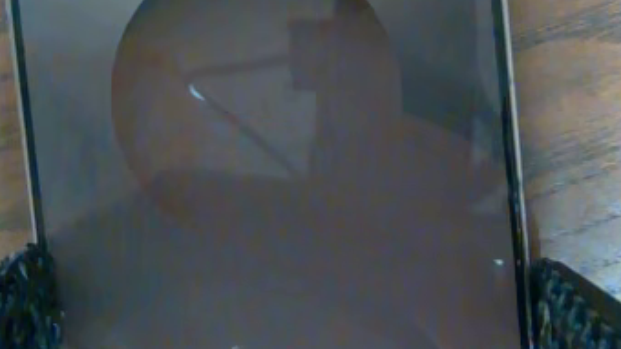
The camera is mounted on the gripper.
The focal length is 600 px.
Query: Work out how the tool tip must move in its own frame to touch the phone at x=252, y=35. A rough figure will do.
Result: Left by 5 mm, then up by 39 mm, then forward by 16 mm
